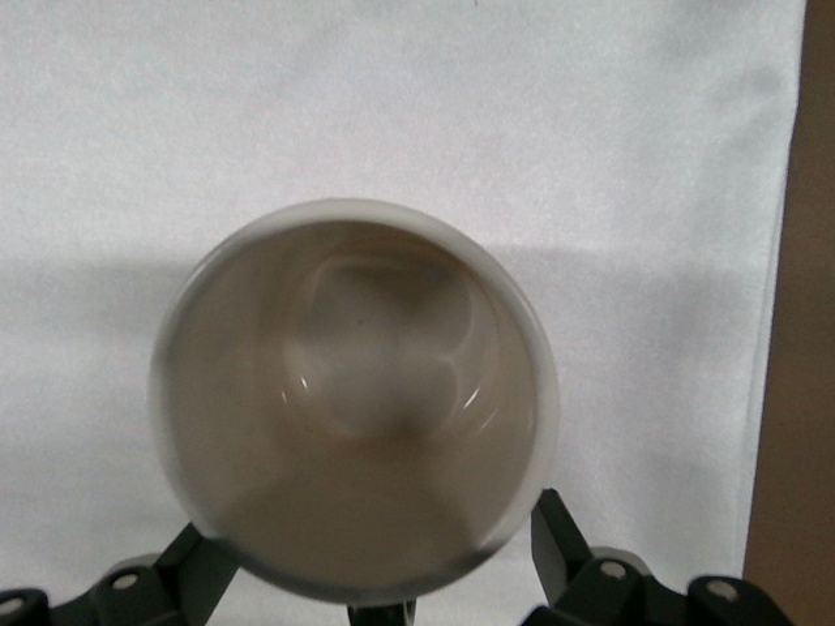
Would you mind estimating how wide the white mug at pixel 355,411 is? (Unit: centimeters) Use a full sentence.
The estimated width of the white mug at pixel 355,411 is 10.3 centimeters.
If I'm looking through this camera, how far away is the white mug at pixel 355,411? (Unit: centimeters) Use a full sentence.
In this image, the depth of the white mug at pixel 355,411 is roughly 18.2 centimeters.
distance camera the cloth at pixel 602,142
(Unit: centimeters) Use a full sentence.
The z-distance from the camera to the cloth at pixel 602,142 is 17.4 centimeters.
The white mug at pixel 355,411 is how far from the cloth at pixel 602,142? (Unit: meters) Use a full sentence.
The cloth at pixel 602,142 and the white mug at pixel 355,411 sit about 0.128 meters from each other.
